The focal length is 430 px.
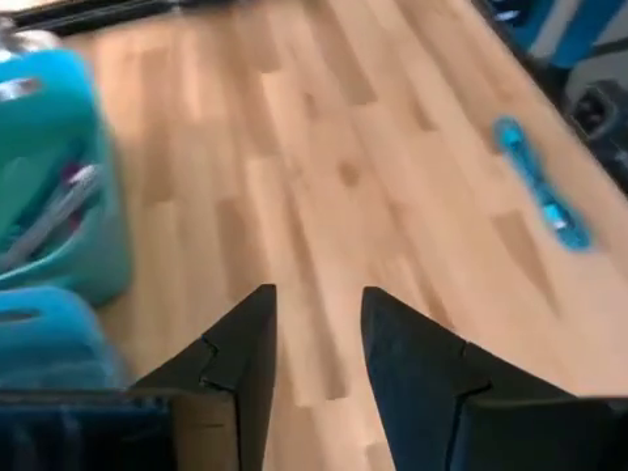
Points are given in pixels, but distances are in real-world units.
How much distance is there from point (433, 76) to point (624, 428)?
57.7 centimetres

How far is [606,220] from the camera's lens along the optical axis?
431mm

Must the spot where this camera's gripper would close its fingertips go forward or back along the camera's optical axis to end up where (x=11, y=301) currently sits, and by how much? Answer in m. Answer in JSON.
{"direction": "forward", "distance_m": 0.187}

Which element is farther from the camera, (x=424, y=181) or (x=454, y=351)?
(x=424, y=181)

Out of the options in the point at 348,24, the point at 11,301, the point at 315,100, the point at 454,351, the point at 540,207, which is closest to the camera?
the point at 454,351

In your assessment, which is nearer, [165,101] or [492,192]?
[492,192]

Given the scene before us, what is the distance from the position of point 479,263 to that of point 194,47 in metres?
0.50

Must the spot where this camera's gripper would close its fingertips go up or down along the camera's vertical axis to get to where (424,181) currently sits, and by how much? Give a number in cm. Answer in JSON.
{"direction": "up", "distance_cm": 7.9}

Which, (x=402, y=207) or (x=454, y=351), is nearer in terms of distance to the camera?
(x=454, y=351)

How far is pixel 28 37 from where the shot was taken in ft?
1.95

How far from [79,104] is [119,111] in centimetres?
7.9

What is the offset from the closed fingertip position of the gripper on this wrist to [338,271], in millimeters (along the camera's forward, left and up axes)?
(309, -20, -15)

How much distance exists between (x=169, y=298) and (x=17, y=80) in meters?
0.30

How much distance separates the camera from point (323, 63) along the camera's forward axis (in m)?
0.58

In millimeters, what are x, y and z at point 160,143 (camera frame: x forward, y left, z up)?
(526, 196, 117)

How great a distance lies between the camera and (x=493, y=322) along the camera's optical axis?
384 millimetres

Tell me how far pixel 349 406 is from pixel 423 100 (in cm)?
37.3

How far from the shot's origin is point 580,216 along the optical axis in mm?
435

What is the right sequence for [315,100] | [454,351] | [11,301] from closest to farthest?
[454,351] < [11,301] < [315,100]

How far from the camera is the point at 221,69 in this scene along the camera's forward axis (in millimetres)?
593

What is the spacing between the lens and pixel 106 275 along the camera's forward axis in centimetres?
37.7

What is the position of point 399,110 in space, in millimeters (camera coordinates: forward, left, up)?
(527, -104, 153)

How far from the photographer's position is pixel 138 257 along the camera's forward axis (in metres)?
0.44

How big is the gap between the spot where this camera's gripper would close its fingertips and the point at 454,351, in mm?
43

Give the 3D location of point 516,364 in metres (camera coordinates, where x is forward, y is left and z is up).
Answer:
(0.366, -0.169, -0.109)

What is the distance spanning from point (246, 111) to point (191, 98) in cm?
8.6

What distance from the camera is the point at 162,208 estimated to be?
47.2 cm
